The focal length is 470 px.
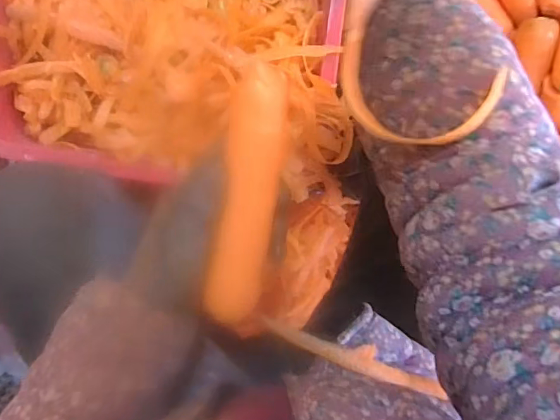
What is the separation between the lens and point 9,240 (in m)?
0.36

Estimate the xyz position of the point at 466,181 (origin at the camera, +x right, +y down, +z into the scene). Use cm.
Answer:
(10.1, -1.5, 25.4)

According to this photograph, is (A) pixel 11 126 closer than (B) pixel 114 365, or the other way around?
(B) pixel 114 365

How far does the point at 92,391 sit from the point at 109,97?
0.42 meters

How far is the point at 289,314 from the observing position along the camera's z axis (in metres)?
0.69

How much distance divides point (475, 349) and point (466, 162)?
9.8 centimetres

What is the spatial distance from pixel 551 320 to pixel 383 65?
0.516 ft

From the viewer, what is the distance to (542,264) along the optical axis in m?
0.24

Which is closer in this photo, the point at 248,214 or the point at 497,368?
the point at 497,368

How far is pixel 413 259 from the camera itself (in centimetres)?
28.8

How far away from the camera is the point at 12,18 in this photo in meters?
0.58

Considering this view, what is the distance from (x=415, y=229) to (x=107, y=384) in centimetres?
21.7

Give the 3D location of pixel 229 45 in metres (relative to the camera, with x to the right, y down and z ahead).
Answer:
(-0.063, -0.207, 0.590)

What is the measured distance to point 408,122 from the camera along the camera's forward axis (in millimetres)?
264

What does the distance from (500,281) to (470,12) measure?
0.483 ft

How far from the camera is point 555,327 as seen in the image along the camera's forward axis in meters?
0.22

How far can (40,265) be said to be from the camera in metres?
0.37

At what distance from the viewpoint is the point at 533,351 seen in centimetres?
21.4

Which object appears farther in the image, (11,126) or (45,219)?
(11,126)

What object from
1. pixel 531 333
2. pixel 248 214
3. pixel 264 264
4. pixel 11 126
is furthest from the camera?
pixel 11 126

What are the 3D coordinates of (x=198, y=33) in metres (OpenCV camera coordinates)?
(-0.104, -0.224, 0.593)

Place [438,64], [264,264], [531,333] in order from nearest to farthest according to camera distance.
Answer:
[531,333], [438,64], [264,264]

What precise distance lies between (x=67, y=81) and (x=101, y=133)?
0.08 meters
